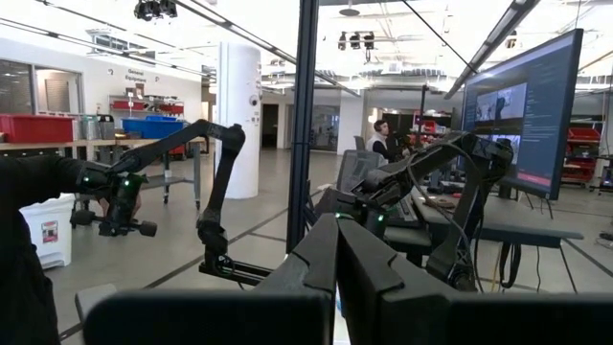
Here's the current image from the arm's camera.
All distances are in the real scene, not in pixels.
- what is distance between the spot at [34, 122] and the spot at [365, 259]
- approximately 3.12 m
- Check which of the spot at [343, 289] and the spot at [211, 44] is farther from the camera.
- the spot at [211, 44]
- Estimate depth: the spot at [34, 122].
- approximately 2.35 m
- How far back from the lens is the spot at [365, 259]?
- approximately 0.07 m
